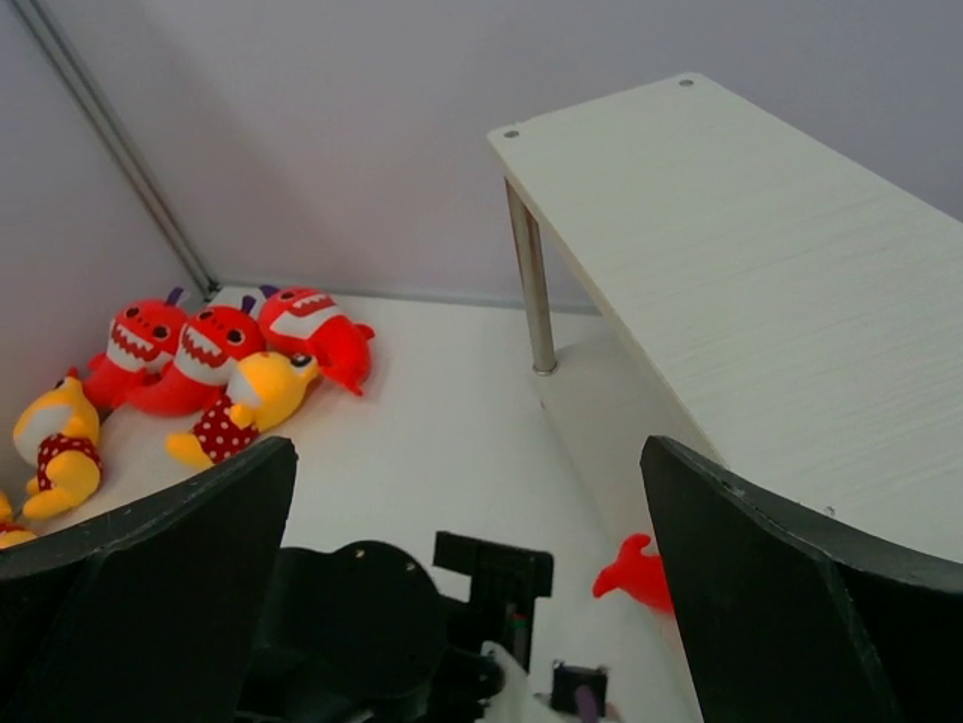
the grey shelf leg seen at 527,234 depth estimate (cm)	55
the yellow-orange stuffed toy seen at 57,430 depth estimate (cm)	76
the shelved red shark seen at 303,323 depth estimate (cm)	81
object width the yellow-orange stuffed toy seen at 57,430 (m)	0.11
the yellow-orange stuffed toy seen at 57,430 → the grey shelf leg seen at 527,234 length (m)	0.66
